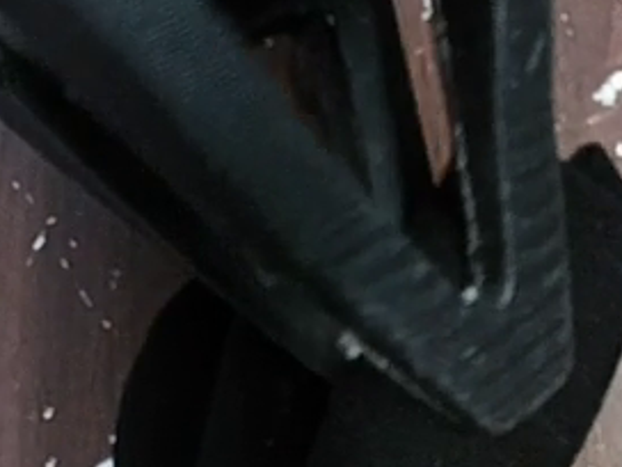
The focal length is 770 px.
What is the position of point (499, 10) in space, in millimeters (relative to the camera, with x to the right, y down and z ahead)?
(20, -24, 77)

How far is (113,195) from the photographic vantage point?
0.335 ft

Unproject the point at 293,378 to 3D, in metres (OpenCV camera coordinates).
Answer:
(-0.003, 0.022, 0.114)

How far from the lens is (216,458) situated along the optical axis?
11.5 cm

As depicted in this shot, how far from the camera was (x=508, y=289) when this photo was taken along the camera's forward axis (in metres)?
0.083

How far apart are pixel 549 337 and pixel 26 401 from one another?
9.7cm

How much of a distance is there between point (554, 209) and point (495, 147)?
11mm

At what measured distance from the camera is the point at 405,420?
0.095m

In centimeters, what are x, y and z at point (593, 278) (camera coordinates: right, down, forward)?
(4.1, 0.7, 10.7)

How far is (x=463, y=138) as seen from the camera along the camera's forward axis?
84 millimetres

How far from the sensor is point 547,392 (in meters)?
0.086

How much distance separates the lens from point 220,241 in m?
0.100

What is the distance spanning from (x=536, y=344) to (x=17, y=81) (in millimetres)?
73

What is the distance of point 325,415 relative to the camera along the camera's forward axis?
0.100 meters

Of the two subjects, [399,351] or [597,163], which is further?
[597,163]

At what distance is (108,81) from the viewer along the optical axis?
0.065 m

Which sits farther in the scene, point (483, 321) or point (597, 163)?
point (597, 163)

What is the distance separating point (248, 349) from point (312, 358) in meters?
0.018

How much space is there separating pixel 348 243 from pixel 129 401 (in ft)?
0.231
